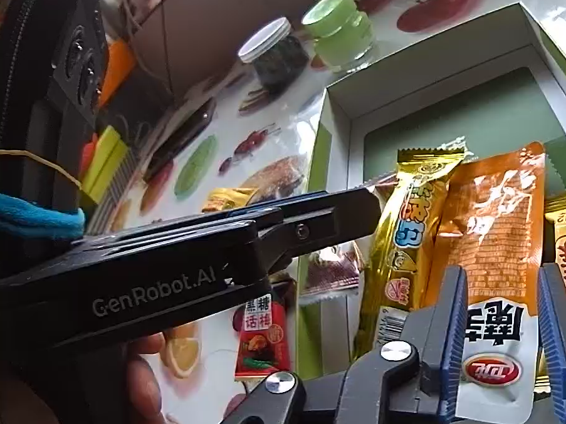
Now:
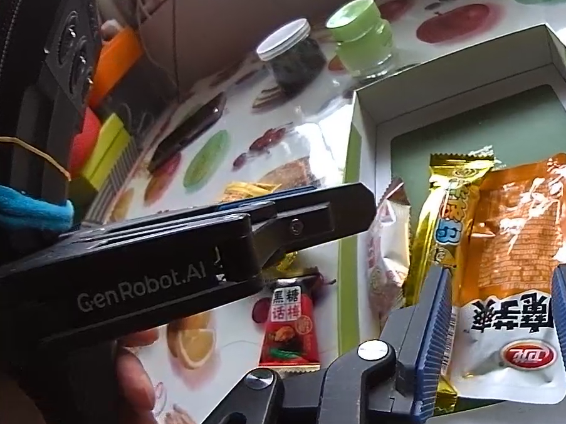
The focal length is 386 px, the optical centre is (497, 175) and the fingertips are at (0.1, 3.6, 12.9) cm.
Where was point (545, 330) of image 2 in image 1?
[510, 343]
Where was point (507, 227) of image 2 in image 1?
[474, 225]
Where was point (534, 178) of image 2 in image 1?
[506, 171]
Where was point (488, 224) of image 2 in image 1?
[456, 222]
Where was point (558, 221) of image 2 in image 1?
[528, 218]
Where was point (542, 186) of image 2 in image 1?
[514, 179]
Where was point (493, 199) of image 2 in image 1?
[463, 194]
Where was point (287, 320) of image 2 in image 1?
[259, 329]
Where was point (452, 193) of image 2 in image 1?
[414, 191]
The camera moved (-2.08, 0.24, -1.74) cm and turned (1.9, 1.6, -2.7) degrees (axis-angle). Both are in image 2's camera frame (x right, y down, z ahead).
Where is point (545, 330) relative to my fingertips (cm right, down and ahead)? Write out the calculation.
Match in image 1: (510, 343)
Lens distortion: large, but it has little effect on this depth
With the camera's turn undone = (510, 343) rotated by (-1.9, -1.6, 2.7) degrees = (491, 359)
Disparity in x = 491 - 545 = -54 px
Pixels from centre = 491 - 497 = -6 px
Depth = (focal length · move right - pixels from centre · move ahead) / disparity = (386 · (-2.08) - (-6) · (-1.74)) / (-54) = (-802.88 - 10.44) / (-54) = -813.32 / (-54) = 15.1 cm
Right of the camera ≈ 2.0 cm
Down from the camera ≈ 6.5 cm
From the fingertips = (right, down, depth) - fingertips = (2.0, 6.5, 15.1) - (0.1, 3.6, 12.9) = (1.9, 2.9, 2.2) cm
Would closing now pinch that exact spot? no
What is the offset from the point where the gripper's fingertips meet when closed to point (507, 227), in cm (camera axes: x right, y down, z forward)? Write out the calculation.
Match in image 1: (474, 225)
Lens distortion: small
With the camera's turn undone = (474, 225) rotated by (-1.9, -1.6, 2.7) degrees = (460, 237)
Disparity in x = 460 - 507 = -47 px
Pixels from centre = 460 - 497 = -37 px
Depth = (focal length · move right - pixels from centre · move ahead) / disparity = (386 · (-2.08) - (-37) · (-1.74)) / (-47) = (-802.88 - 64.38) / (-47) = -867.26 / (-47) = 18.5 cm
Right of the camera = (x - centre x) · depth / focal length = (507 - 497) · 18.5 / 386 = 0.5 cm
Down from the camera = (y - centre y) · depth / focal length = (227 - 175) · 18.5 / 386 = 2.5 cm
From the fingertips = (right, down, depth) - fingertips = (0.5, 2.5, 18.5) - (0.1, 3.6, 12.9) = (0.4, -1.1, 5.6) cm
Would closing now pinch that exact spot? no
